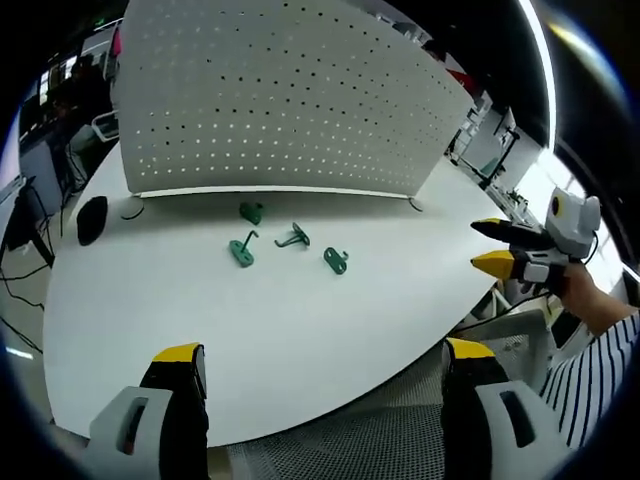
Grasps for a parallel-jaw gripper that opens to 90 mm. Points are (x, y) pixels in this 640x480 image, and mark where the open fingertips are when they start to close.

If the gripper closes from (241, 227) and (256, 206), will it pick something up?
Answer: Yes

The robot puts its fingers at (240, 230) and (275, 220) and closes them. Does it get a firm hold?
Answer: No

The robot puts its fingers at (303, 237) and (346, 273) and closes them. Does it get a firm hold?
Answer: No

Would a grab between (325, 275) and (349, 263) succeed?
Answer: Yes

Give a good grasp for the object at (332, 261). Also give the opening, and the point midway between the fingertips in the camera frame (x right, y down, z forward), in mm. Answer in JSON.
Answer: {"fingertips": [[313, 244], [354, 283]], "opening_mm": 88, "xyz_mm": [18, 26, 318]}

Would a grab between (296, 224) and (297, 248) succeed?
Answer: Yes

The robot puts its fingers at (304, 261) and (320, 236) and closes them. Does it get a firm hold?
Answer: No

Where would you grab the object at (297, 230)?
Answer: [[287, 250], [304, 227]]

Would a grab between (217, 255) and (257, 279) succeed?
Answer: No

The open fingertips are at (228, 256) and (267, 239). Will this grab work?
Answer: Yes

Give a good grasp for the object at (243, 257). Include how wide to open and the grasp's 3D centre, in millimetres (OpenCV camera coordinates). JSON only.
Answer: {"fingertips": [[216, 249], [269, 249]], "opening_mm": 74, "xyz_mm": [-106, 4, 272]}

